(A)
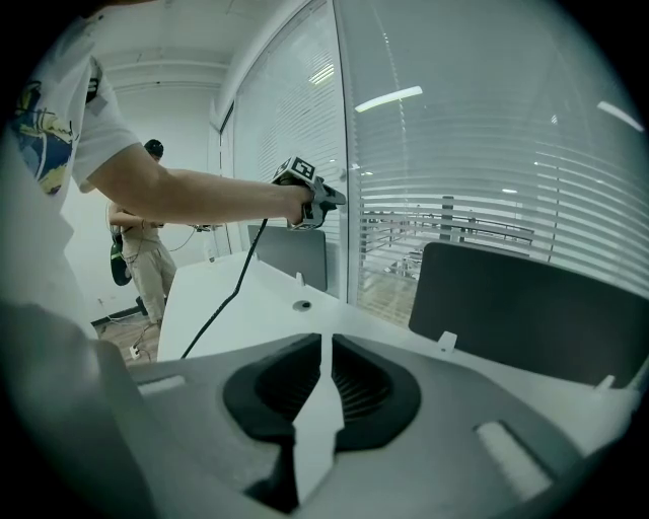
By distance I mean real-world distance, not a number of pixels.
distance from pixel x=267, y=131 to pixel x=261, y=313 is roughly 84 centimeters
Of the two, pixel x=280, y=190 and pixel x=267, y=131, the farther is pixel x=267, y=131.
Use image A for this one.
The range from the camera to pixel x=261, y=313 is 45 centimeters.
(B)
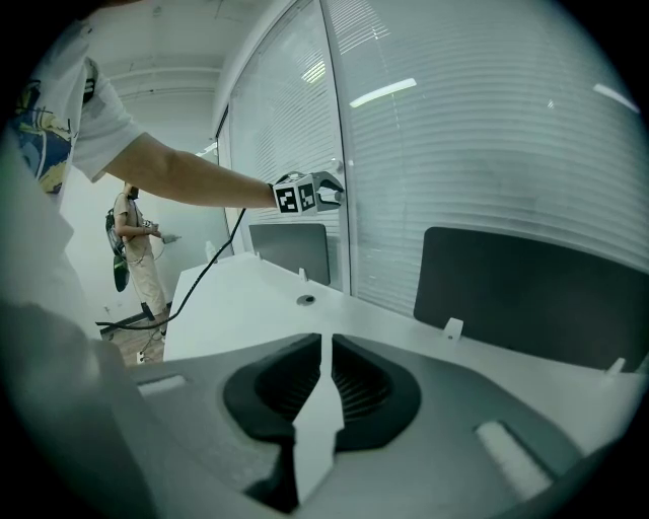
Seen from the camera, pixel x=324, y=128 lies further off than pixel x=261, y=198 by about 7 centimeters.
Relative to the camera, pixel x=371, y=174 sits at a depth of 34 centimeters.
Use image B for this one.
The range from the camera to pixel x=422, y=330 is 31 centimeters.
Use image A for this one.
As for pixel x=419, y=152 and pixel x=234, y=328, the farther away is pixel x=234, y=328.
